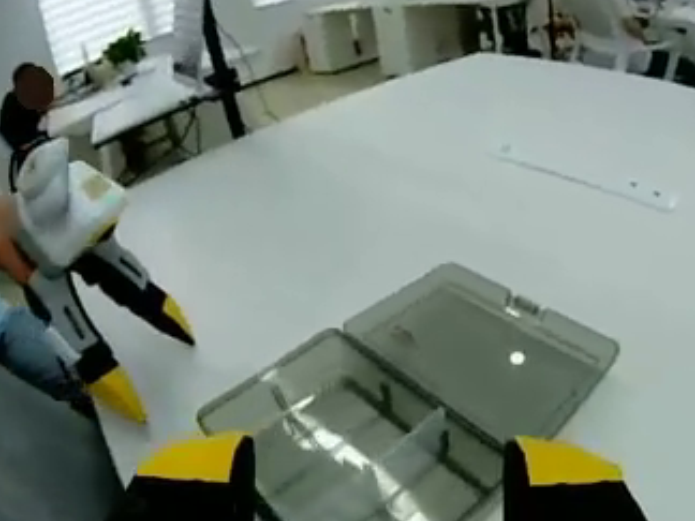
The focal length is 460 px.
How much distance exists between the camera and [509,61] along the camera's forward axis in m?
1.08

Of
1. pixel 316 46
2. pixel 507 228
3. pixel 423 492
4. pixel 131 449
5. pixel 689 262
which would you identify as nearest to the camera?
pixel 423 492

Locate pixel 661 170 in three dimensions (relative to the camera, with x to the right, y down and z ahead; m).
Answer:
(0.415, -0.116, 0.489)

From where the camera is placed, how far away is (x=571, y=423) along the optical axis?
0.845 feet

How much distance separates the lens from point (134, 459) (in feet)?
0.97

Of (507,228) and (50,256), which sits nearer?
(50,256)

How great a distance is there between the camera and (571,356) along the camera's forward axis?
0.27 meters

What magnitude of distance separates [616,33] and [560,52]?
2.26m

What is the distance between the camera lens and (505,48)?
3.68 metres

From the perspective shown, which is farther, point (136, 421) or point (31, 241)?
point (136, 421)

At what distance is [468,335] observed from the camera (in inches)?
12.23

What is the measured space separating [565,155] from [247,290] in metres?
0.45

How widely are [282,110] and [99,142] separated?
10.529 ft

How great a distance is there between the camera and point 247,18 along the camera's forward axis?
4566mm

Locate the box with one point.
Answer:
(357, 457)

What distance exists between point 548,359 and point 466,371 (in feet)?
0.19

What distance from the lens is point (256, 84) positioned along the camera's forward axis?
16.097 ft

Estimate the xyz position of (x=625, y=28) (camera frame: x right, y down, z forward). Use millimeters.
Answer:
(1239, -1040, 1568)
